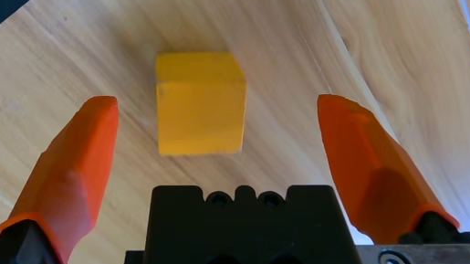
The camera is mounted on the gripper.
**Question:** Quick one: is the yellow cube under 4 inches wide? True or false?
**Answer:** true

